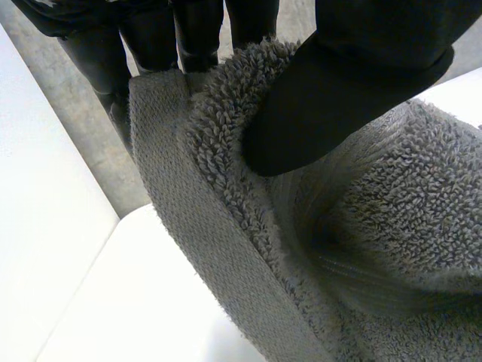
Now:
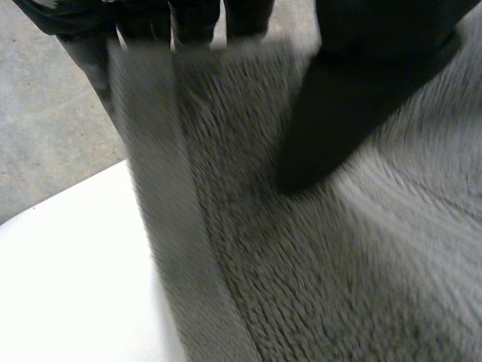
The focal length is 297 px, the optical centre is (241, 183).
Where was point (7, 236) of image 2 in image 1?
[133, 223]
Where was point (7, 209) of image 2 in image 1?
[129, 205]
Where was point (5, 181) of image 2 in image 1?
[131, 186]
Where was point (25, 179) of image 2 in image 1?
[143, 186]
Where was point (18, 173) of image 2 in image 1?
[140, 182]
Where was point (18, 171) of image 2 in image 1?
[140, 180]
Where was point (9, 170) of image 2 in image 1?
[135, 179]
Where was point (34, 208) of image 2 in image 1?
[146, 206]
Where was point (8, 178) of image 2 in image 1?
[134, 184]
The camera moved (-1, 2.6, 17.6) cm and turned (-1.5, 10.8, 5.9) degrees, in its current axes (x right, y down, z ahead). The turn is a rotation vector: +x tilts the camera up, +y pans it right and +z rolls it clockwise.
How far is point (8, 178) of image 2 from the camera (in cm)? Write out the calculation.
In image 1: (134, 184)
Lens distortion: small
Without the rotation = (134, 184) rotated by (1.5, -10.8, -5.9) degrees = (66, 191)
Parallax in x = 66 - 8 = 58 px
Pixels from centre = 66 - 241 = -175 px
Depth = (focal length × move right - pixels from centre × move ahead) / parallax = (297 × (-1) - (-175) × 17.6) / 58 = (-297 - (-3080)) / 58 = 2783 / 58 = 48.0 cm
